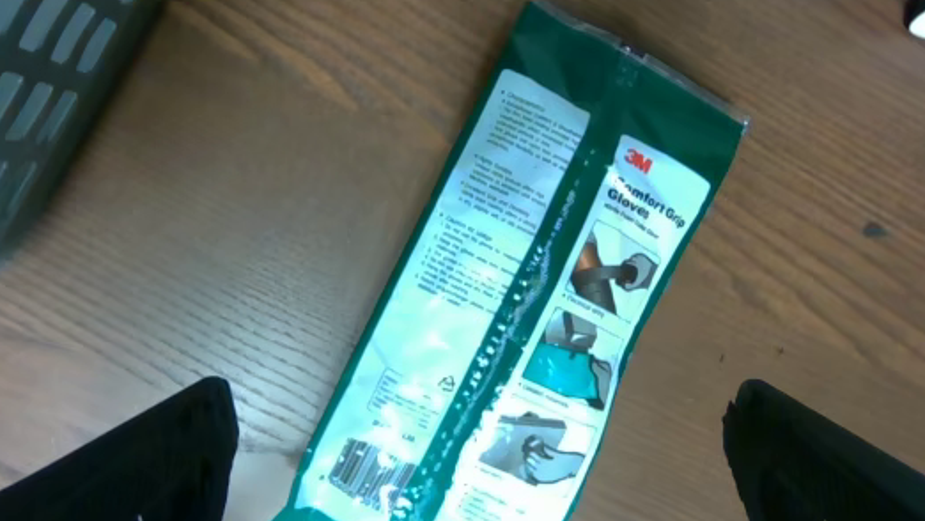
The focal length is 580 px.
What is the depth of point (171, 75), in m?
0.308
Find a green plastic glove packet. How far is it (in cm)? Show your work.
Location: (456, 443)
Edges: (400, 259), (624, 367)
Apparent size = √((624 − 400)² + (367 − 259)²) = 249 px
Actual size ≈ 12.8 cm
Distance = focal length × actual size ÷ apparent size = 580 × 12.8 ÷ 249 = 29.8 cm
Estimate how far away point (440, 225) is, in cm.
28.2
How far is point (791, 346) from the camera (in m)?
0.349
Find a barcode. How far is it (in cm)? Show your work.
Location: (369, 475)
Edges: (339, 459), (401, 490)
Apparent size = √((401 − 339)² + (490 − 459)²) = 69 px
Actual size ≈ 3.4 cm
Distance = focal length × actual size ÷ apparent size = 580 × 3.4 ÷ 69 = 28.6 cm
